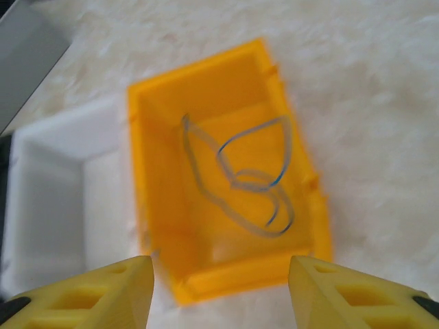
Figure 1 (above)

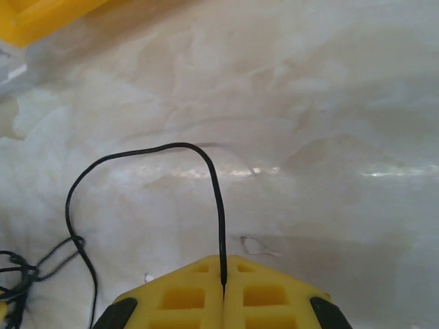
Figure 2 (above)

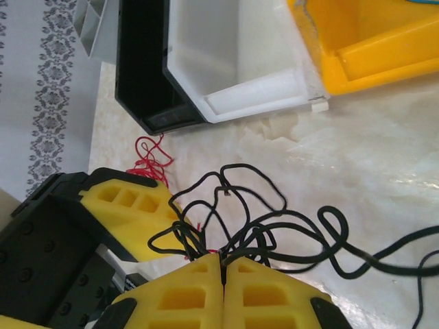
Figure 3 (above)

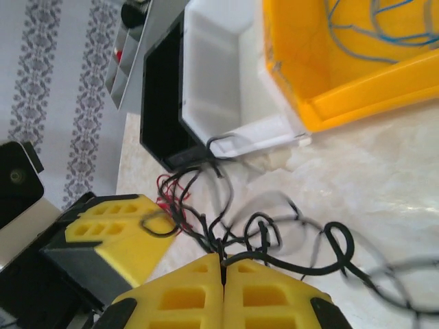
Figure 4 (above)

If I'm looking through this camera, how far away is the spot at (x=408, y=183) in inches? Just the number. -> 7
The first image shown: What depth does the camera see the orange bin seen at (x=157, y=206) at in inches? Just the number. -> 8
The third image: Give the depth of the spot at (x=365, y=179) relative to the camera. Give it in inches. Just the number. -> 7
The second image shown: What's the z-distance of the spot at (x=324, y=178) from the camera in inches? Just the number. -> 4
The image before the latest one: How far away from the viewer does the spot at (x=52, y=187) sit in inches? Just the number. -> 6
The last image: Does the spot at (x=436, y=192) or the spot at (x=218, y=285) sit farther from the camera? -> spot at (x=436, y=192)
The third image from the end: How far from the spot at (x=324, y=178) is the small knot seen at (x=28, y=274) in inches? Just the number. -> 6
